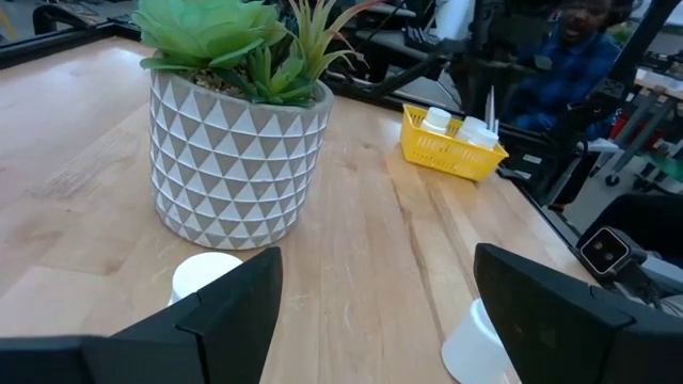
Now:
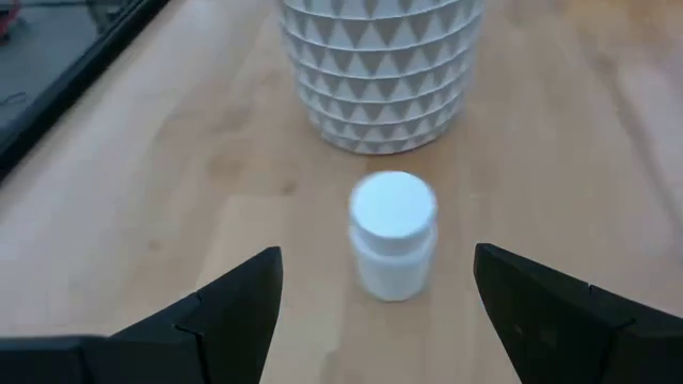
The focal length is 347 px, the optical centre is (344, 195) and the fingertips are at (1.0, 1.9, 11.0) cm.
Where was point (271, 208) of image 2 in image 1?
[84, 284]
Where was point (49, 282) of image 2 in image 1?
out of view
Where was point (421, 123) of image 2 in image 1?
[261, 225]
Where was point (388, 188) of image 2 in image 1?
[212, 263]
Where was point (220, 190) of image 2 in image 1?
[23, 256]
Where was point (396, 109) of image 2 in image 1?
[240, 208]
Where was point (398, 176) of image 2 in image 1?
[225, 256]
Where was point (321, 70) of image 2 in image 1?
[178, 160]
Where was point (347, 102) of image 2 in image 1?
[196, 194]
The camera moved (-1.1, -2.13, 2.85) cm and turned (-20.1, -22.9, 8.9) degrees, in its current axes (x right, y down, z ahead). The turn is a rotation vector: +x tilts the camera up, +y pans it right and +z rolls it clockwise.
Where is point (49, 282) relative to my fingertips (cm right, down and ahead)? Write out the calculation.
Match in image 1: out of view, so can't triangulate
Depth by eye ≈ 22.1 cm
Right of the camera ≈ -19.0 cm
Down from the camera ≈ 5.6 cm
From the fingertips = (right, down, depth) - fingertips = (-19.0, 5.6, 22.1) - (1.0, 1.9, 11.0) = (-20.0, 3.7, 11.1) cm
Between the fingers? no
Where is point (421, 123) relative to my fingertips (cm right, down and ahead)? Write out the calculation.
Match in image 1: (261, 225)
Lens distortion: small
Corrected for the turn = (261, 225) rotated by (20.1, 22.9, -8.9) degrees = (398, 102)
Disparity in x = 398 - 421 = -23 px
Pixels from centre = 398 - 344 = 54 px
Depth = (focal length × move right - pixels from centre × move ahead) / disparity = (347 × (-1.1) - 54 × 2.85) / (-23) = (-381.7 - 153.9) / (-23) = -535.6 / (-23) = 23.3 cm
Right of the camera = (x - centre x) × depth / focal length = (421 - 344) × 23.3 / 347 = 5.2 cm
Down from the camera = (y - centre y) × depth / focal length = (123 - 195) × 23.3 / 347 = -4.8 cm
From the fingertips = (right, down, depth) - fingertips = (5.2, -4.8, 23.3) - (1.0, 1.9, 11.0) = (4.2, -6.7, 12.3) cm
Between the fingers? no
